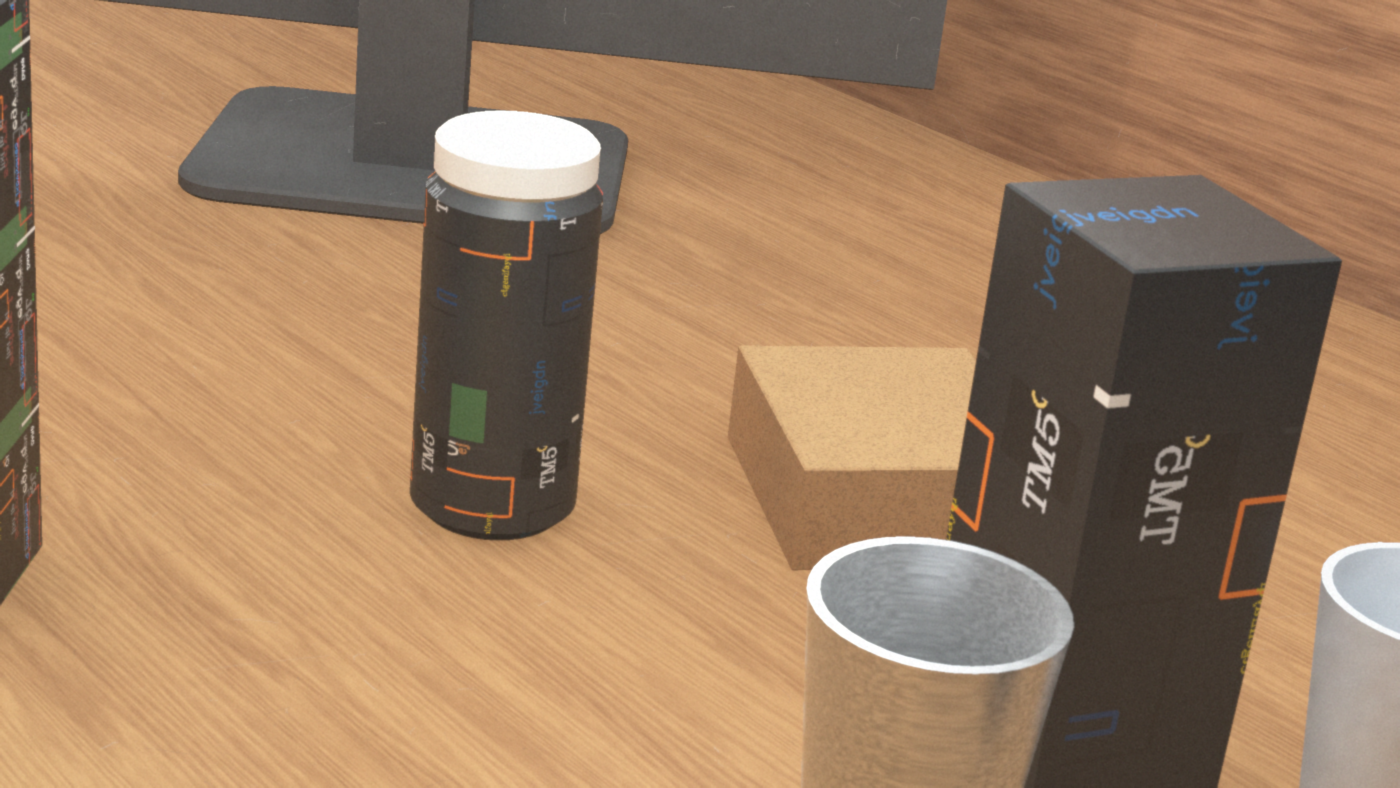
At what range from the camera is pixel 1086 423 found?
608mm

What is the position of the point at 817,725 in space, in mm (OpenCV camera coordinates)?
(30, 86, 576)

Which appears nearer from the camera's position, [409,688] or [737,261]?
[409,688]

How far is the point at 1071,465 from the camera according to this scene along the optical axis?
24.29 inches

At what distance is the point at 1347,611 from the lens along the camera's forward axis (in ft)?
2.143

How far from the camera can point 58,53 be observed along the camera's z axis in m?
1.294

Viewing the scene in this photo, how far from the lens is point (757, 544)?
83.3 centimetres

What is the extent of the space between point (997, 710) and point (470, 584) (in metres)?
0.278

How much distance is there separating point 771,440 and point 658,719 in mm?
159

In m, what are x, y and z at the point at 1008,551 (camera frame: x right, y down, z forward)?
(0.090, 0.046, 0.652)

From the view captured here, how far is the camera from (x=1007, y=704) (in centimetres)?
55.4

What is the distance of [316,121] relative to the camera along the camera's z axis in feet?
3.931

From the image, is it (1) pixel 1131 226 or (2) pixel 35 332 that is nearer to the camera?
(1) pixel 1131 226

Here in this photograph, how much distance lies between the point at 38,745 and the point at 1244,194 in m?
0.730

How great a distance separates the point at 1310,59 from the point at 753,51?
0.282 metres

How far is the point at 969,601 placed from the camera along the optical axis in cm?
60.7

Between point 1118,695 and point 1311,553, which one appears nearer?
point 1118,695
